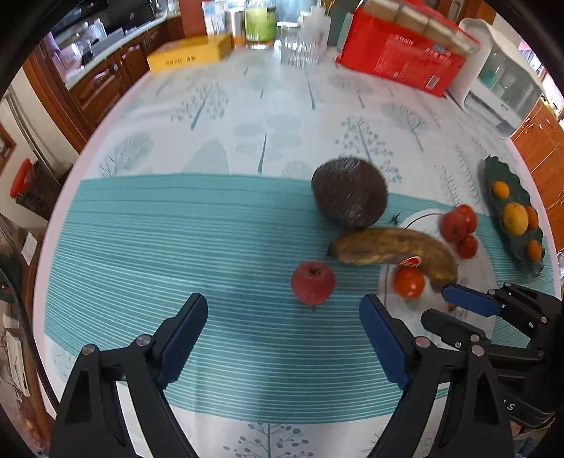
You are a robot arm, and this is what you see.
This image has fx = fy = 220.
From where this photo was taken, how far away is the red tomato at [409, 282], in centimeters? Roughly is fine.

16 centimeters

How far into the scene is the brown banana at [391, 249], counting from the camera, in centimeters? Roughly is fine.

16 centimeters

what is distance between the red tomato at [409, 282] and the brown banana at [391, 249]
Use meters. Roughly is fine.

0.03 meters

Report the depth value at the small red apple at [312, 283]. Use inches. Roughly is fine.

6 inches

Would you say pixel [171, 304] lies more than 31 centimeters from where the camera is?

no

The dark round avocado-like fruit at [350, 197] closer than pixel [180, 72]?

yes

